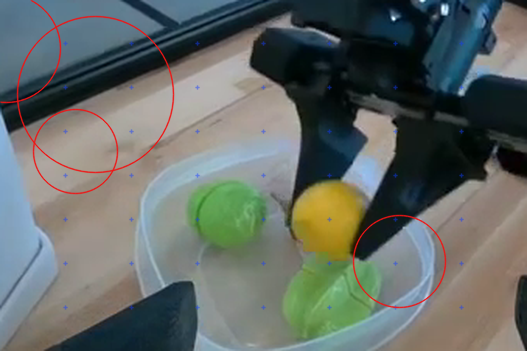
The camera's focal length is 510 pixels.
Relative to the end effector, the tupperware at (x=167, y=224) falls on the left.
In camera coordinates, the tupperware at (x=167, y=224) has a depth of 35 cm.
